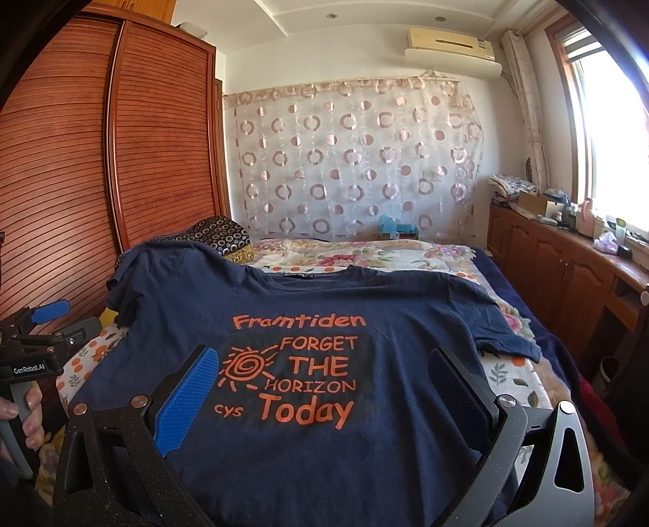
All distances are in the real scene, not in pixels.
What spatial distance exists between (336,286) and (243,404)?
0.28 meters

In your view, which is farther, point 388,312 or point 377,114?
point 377,114

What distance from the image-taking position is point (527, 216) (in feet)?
4.17

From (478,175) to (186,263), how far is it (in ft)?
7.19

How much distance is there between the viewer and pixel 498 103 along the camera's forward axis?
141.8cm

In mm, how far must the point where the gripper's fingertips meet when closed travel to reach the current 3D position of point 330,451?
127

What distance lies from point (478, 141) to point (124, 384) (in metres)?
2.44

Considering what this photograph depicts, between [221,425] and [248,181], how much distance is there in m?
2.36

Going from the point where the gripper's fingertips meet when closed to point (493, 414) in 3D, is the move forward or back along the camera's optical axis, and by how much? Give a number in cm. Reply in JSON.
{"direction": "back", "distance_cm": 7.4}

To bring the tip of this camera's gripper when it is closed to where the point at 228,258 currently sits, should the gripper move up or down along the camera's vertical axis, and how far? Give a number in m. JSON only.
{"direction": "up", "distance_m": 0.071}

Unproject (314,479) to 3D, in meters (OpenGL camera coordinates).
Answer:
(-0.009, -0.166, -0.155)

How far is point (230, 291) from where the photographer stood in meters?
0.47

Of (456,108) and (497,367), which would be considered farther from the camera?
(456,108)

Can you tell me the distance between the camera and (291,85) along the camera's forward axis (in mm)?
1757

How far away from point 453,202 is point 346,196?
3.040ft

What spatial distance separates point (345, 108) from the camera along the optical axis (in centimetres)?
177.9

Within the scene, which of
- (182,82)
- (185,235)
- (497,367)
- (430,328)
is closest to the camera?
(497,367)

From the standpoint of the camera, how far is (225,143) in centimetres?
208.5

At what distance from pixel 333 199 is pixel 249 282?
1792mm

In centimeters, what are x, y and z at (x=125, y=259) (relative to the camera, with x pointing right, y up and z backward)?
(-38.9, 3.0, -37.7)

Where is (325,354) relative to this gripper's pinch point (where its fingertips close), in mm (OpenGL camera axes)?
(-1, -61, -171)

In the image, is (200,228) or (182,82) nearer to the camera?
(200,228)

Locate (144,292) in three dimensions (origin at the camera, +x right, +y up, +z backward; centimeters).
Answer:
(-31.1, -3.0, -35.4)

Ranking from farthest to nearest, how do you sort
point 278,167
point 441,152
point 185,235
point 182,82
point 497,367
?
point 278,167, point 441,152, point 182,82, point 185,235, point 497,367

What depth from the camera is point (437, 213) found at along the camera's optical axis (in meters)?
1.94

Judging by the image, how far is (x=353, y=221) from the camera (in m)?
2.18

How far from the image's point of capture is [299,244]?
159.2 cm
